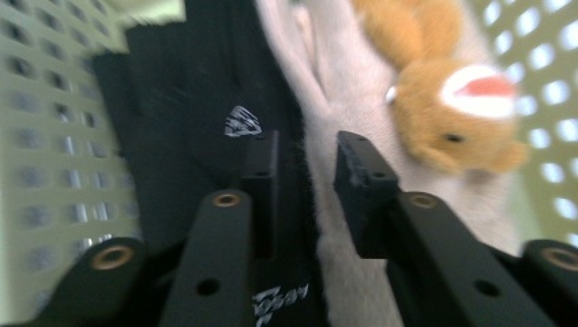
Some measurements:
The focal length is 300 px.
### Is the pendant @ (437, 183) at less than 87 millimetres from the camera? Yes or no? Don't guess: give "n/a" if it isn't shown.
n/a

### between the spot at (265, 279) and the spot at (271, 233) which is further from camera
the spot at (265, 279)

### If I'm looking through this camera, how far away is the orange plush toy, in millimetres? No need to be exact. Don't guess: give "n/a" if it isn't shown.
~127 millimetres

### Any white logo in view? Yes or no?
yes

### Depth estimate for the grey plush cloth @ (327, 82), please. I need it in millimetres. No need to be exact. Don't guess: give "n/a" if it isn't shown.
~134 millimetres

